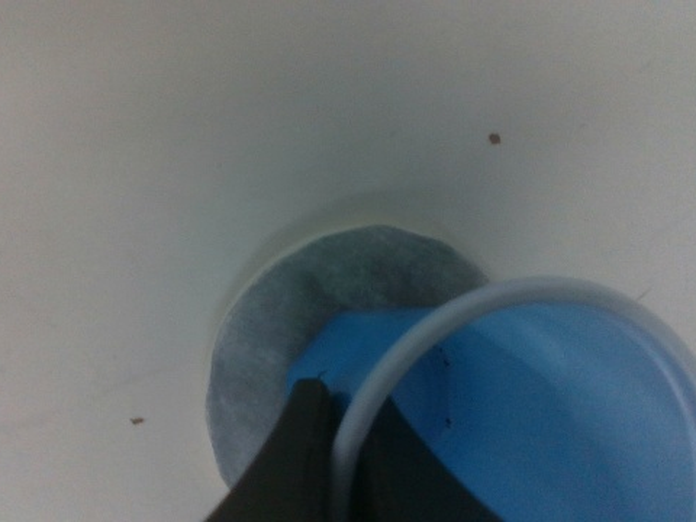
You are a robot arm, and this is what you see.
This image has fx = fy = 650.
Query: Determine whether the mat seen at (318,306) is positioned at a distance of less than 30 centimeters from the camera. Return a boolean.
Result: true
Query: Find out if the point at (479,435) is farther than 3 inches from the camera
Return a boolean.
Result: true
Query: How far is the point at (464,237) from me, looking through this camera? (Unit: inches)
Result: 7.3 inches
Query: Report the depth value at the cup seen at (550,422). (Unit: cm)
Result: 17.1 centimeters
